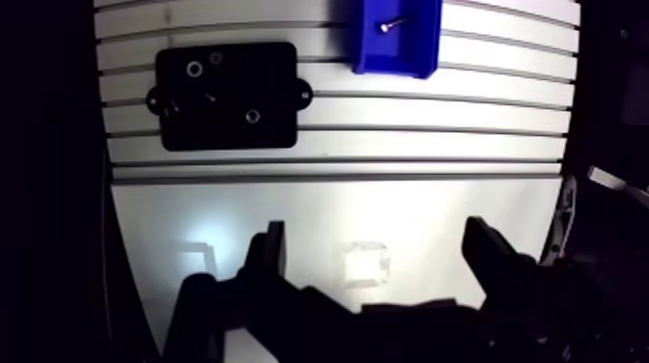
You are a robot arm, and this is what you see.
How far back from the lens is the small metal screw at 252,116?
515 millimetres
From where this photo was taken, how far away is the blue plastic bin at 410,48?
491 millimetres
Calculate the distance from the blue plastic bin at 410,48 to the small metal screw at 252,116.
247 millimetres
